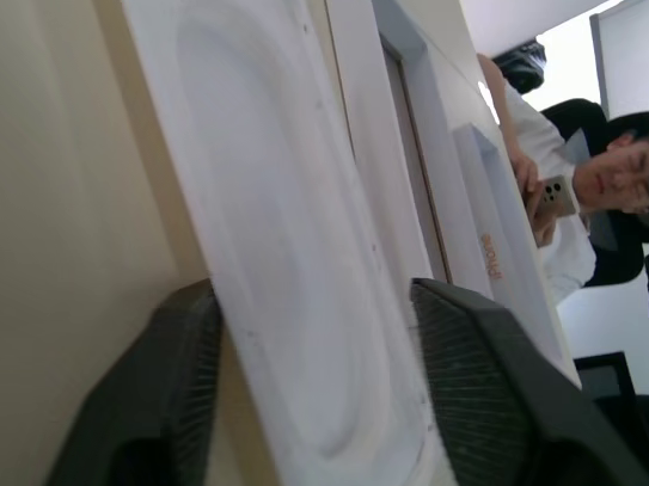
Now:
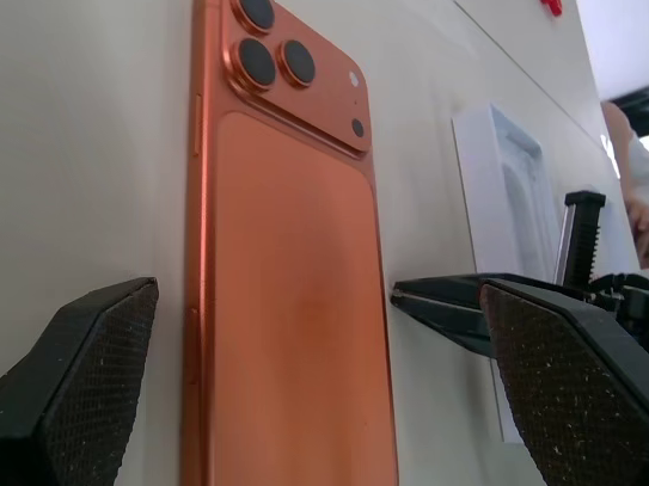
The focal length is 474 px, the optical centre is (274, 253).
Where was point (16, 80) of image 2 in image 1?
out of view
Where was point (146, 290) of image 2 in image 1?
on the gripper
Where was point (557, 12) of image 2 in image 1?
out of view
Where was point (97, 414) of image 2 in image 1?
on the gripper
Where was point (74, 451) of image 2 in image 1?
on the gripper
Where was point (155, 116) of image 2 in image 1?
out of view
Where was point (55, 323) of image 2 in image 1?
on the gripper
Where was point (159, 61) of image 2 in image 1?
out of view
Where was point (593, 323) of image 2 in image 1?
on the gripper
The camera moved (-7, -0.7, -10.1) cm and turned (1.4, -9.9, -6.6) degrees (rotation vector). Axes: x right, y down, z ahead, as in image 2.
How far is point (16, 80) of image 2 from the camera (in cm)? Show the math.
In image 1: out of view, so can't triangulate
Estimated depth ≈ 9.5 cm
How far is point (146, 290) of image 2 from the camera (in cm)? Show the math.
In image 1: it moves with the camera, so can't triangulate
Estimated depth ≈ 9.5 cm
